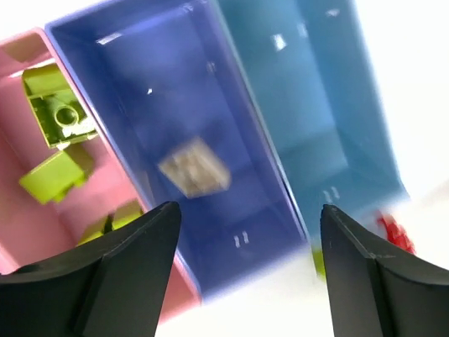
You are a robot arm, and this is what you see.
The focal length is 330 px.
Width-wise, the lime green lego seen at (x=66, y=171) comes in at 2 cm.
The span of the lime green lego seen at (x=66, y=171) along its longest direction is 4 cm.
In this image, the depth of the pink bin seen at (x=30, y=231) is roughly 19 cm.
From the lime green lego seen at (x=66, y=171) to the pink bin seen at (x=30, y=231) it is 4 cm.
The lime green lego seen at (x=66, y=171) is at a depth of 20 cm.
